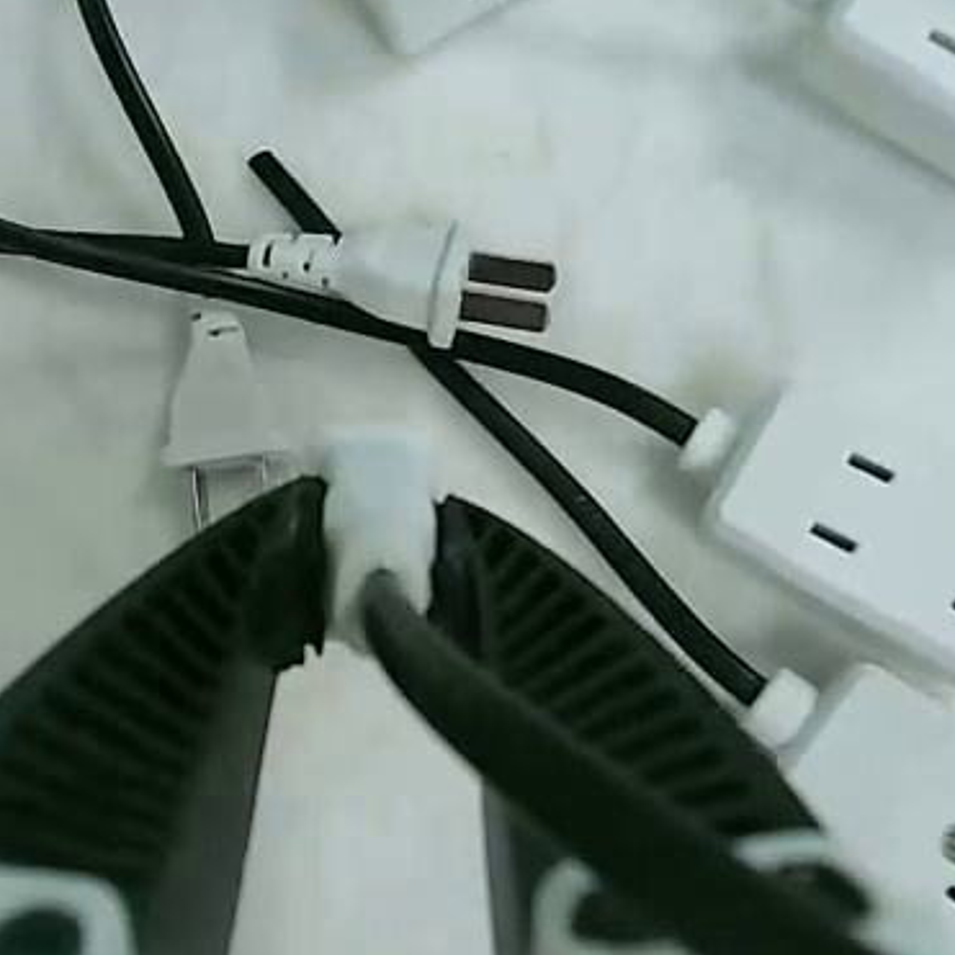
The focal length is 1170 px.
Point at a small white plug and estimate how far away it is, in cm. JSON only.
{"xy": [420, 279], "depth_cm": 19.8}
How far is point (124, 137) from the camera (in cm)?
23.6
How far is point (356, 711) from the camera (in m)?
0.20
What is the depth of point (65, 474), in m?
0.22
